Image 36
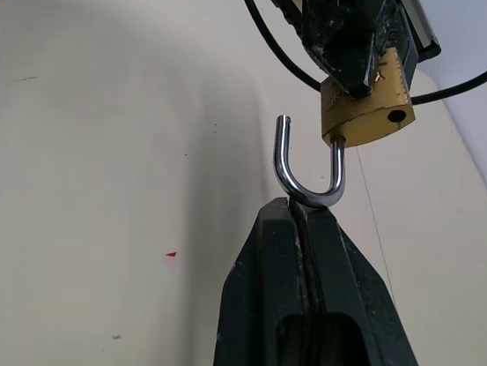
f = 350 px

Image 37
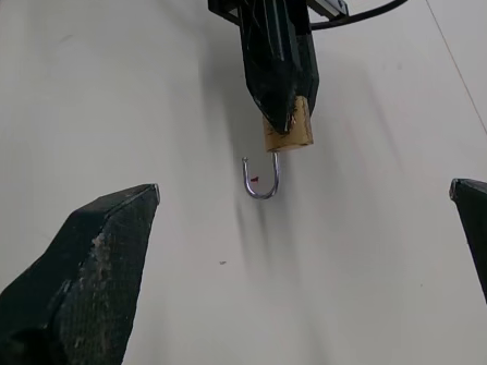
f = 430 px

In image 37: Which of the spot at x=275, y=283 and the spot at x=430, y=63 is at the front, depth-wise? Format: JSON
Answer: {"result": "spot at x=275, y=283"}
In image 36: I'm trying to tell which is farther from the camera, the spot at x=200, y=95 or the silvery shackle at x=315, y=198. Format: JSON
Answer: {"result": "spot at x=200, y=95"}
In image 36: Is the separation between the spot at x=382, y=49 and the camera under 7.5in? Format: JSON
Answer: {"result": true}
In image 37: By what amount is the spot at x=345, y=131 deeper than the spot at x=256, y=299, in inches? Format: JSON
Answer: {"result_in": 3.1}
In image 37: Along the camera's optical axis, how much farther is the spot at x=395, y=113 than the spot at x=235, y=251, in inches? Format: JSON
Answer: {"result_in": 3.8}
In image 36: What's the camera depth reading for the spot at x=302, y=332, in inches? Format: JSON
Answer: {"result_in": 2.4}
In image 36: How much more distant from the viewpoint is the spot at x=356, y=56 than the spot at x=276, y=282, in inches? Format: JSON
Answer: {"result_in": 1.0}
